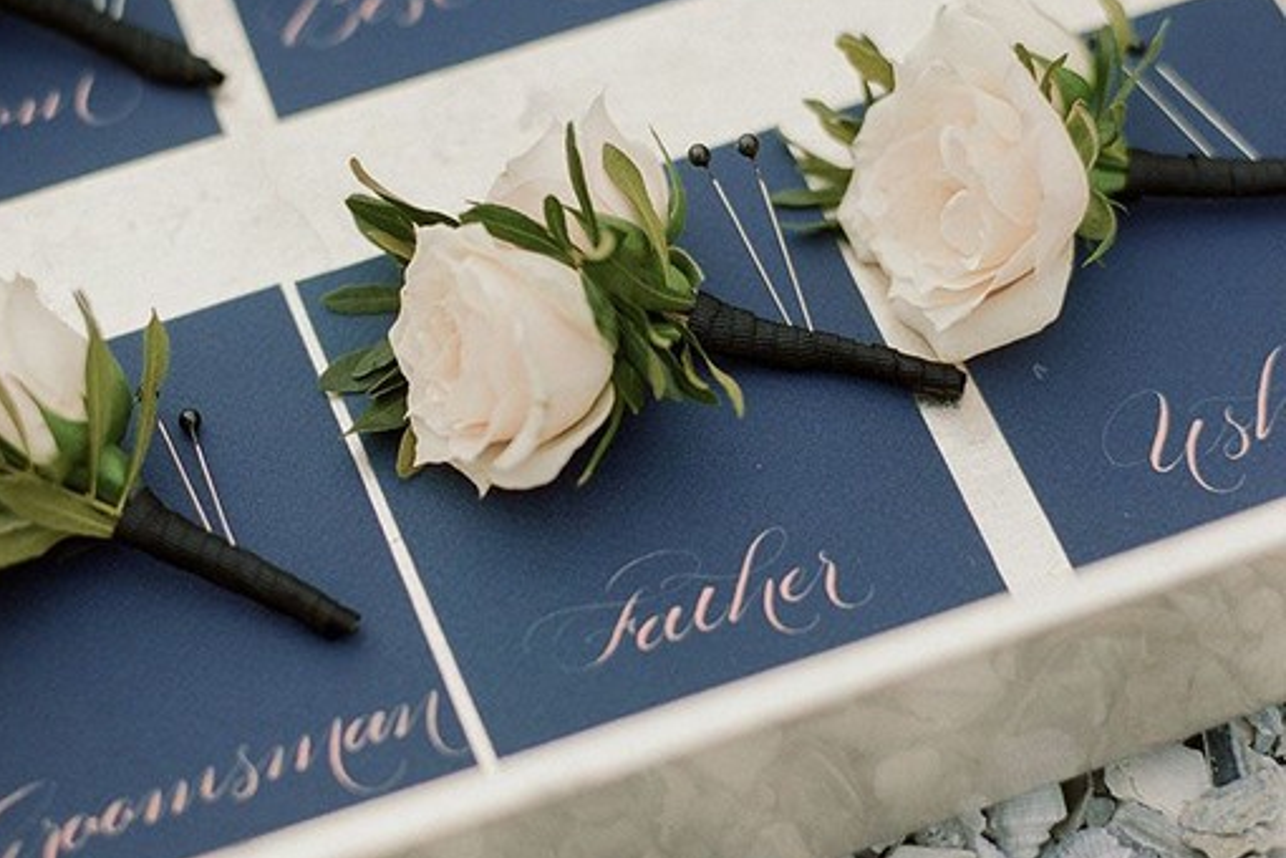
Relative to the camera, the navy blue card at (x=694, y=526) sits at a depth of 669 millimeters.
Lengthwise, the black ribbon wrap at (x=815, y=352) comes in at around 50 millimeters.
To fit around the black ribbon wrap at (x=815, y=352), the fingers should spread 7 millimeters.
